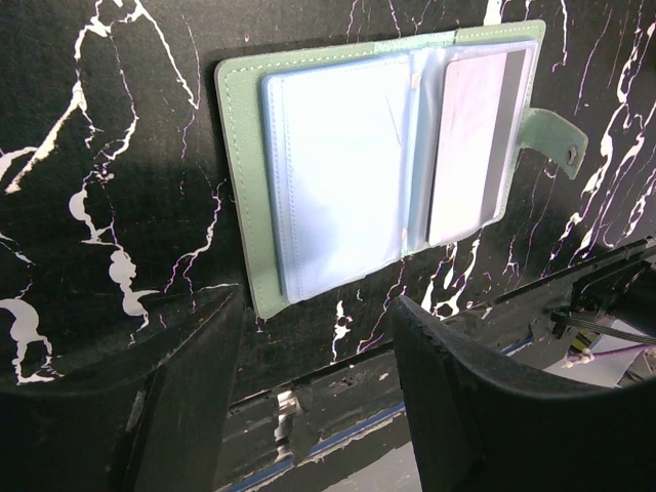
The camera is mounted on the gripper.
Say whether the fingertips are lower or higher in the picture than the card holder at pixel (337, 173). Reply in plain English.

In the picture, the fingertips appear lower than the card holder at pixel (337, 173).

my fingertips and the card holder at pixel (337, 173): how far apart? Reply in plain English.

Approximately 5.1 cm.

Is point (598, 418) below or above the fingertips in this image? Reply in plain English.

In the image, point (598, 418) is below the fingertips.

